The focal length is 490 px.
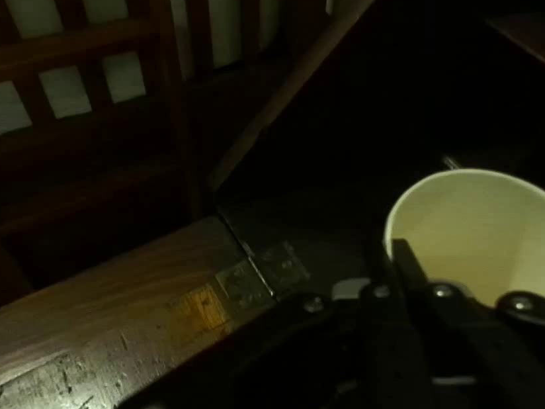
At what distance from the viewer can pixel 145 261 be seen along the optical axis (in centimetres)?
40.0

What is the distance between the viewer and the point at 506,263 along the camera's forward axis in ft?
0.632

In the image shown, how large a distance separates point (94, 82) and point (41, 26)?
0.418 ft

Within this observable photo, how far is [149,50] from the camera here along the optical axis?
0.838 m

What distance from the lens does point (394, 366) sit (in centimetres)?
8.9

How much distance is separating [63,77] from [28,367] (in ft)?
2.041

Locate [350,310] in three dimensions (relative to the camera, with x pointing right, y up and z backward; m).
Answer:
(0.021, -0.028, -0.128)

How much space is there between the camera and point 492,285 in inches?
7.78

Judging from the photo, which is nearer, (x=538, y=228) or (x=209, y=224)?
(x=538, y=228)

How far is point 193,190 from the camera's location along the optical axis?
1.052 metres

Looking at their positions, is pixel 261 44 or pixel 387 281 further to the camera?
pixel 261 44

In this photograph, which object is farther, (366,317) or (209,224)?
(209,224)

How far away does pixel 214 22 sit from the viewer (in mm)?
902

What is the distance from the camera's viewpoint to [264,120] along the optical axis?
1.327 ft

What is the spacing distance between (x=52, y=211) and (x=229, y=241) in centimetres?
63.3

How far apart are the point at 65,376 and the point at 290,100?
10.25 inches

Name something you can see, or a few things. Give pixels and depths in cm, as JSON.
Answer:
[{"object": "cup", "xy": [503, 227], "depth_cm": 19.0}]

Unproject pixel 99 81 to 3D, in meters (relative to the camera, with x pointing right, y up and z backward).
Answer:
(-0.301, 0.214, -0.871)
